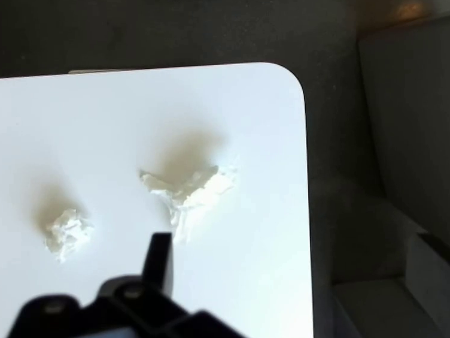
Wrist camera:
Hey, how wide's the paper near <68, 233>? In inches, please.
2 inches
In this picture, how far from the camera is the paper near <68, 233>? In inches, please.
16 inches
